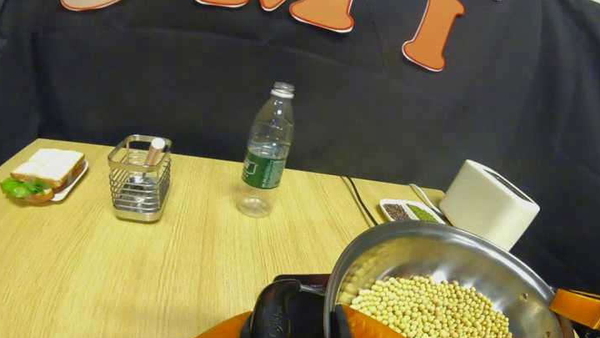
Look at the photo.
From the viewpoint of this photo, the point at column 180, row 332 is 19.8 cm away.
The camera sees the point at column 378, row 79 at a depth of 63.7 cm.
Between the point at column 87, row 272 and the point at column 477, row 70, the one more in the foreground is the point at column 87, row 272.
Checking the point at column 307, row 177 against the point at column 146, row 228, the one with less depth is the point at column 146, row 228.
